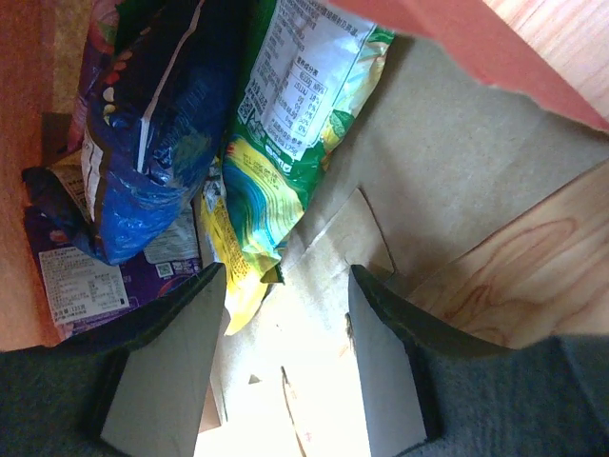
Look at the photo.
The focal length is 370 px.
How far away does the purple packet at <77, 276> sit from the point where this was shot (centimeters)? Digits only. 27.1
How far away does the surface at <117, 144> sit from the point where this was shot (centimeters)? Digits only. 14.8
How far away does the green-and-yellow packet at <286, 106> sit from the point where this was shot (centimeters)? Digits only. 13.9
How far away does the blue bag at <157, 125> sit from the point where this was shot (centimeters)? Digits only. 14.5
How far away does the surface at <44, 168> sit from the point where this was shot (centimeters)? Digits only. 27.1
